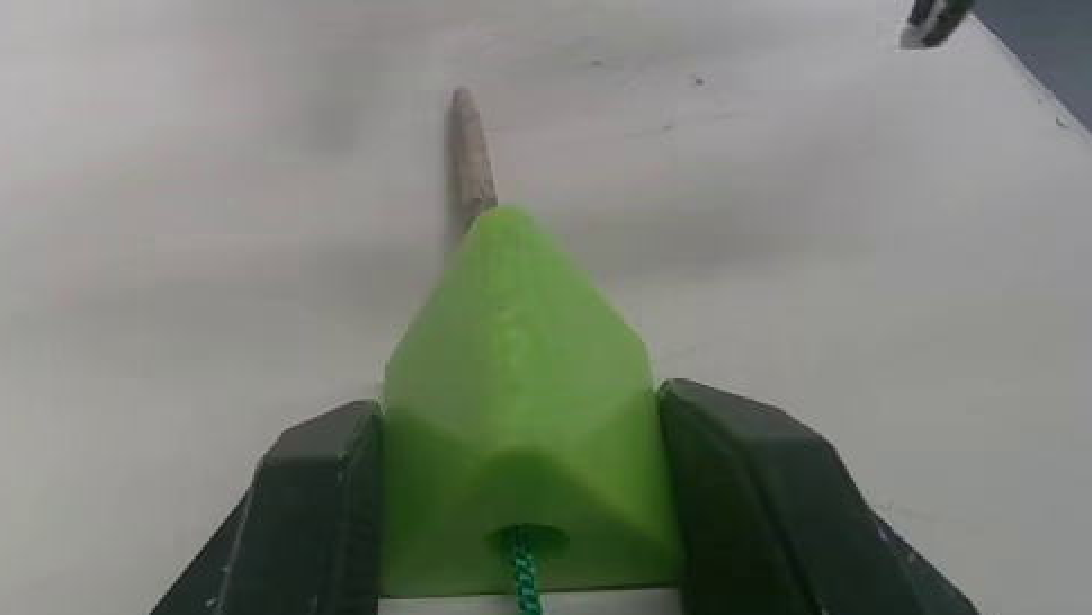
### Is the lime green block small enough across to fit a 0.48 inches opening? (Y/N)
N

